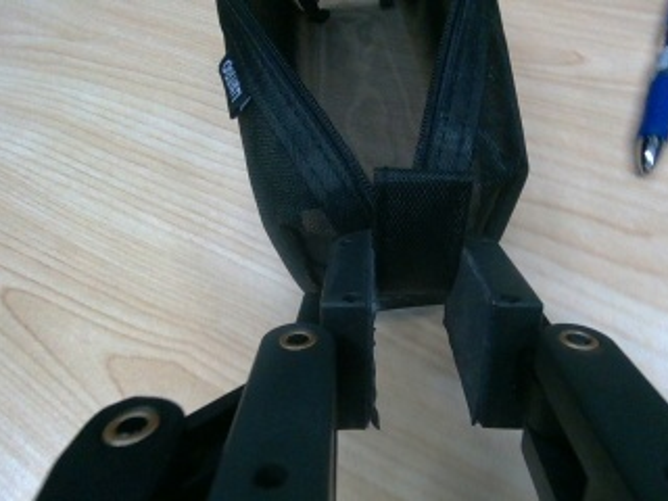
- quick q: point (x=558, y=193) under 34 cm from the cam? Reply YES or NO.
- YES
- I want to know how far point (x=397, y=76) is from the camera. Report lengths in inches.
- Close to 8.5 in.
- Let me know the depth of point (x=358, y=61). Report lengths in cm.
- I'd say 22.4 cm.
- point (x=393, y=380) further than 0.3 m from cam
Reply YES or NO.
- NO
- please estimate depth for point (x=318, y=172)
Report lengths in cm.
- Depth: 10.4 cm.
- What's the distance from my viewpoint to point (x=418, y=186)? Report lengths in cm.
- Somewhere near 8.6 cm.
